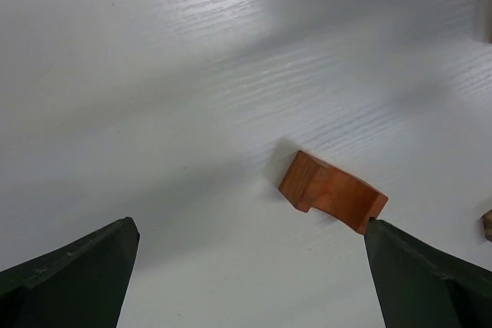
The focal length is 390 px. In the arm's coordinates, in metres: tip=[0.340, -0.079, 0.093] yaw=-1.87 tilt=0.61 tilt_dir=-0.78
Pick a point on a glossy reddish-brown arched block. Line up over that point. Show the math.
Glossy reddish-brown arched block: at (332, 191)
Where the gripper would land: (209, 165)
Error right in the picture: about 0.076 m
Error up in the picture: about -0.024 m
Picture right, in the arm's axes = (cos(yaw), sin(yaw)) = (cos(-1.87), sin(-1.87)) = (-0.295, -0.956)
Picture up, in the arm's axes = (-sin(yaw), cos(yaw)) = (0.956, -0.295)
Move = error right * picture right + error up * picture up = 0.076 * (-0.295, -0.956) + (-0.024) * (0.956, -0.295) = (-0.045, -0.066) m
Target = tip + move = (0.340, -0.079) + (-0.045, -0.066) = (0.295, -0.145) m
Distance to move = sqrt((-0.045)^2 + (-0.066)^2) = 0.080 m
Already lined up (within 0.02 m)? 0.080 >= 0.02, so no
